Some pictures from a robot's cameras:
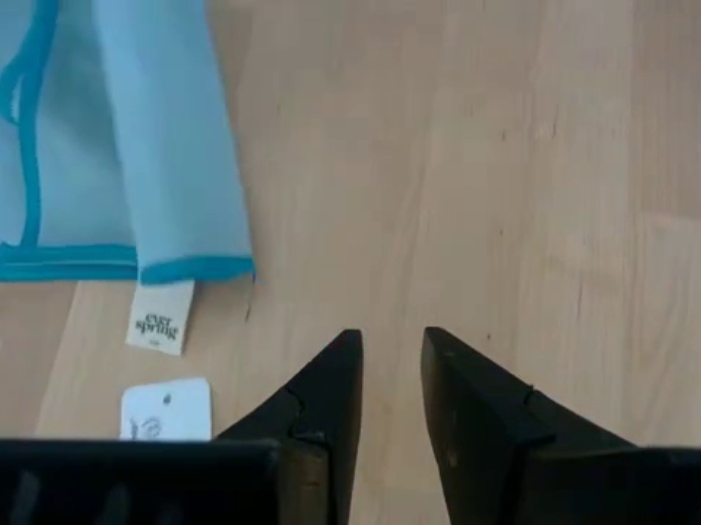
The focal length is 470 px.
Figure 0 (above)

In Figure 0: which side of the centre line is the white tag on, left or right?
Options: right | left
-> left
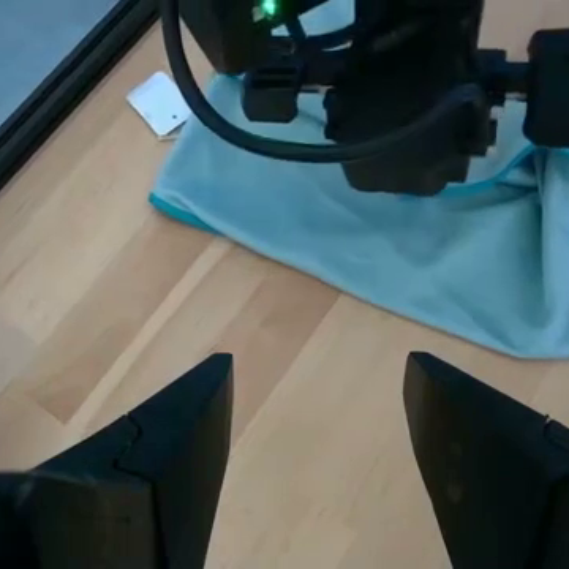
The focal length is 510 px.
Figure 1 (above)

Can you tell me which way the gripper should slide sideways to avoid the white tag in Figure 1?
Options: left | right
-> right
